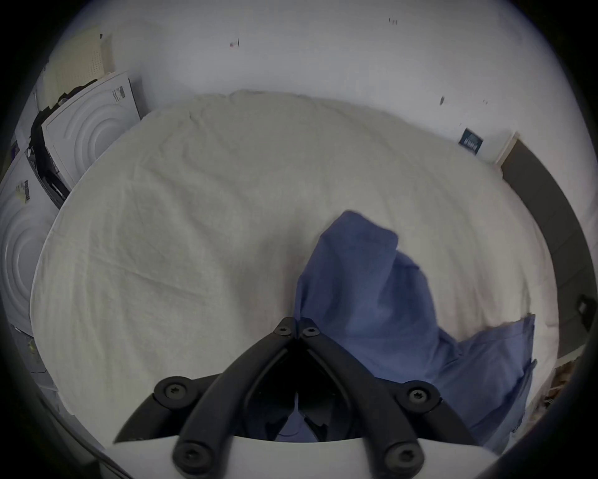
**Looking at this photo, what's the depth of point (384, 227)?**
I'd estimate 217 mm.

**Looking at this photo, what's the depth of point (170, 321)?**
I'd estimate 134 mm.

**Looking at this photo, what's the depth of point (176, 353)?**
I'd estimate 119 mm.

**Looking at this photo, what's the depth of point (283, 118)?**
I'd estimate 382 mm.

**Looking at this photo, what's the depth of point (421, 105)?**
I'd estimate 544 mm.

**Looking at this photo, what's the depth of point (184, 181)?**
I'd estimate 231 mm.

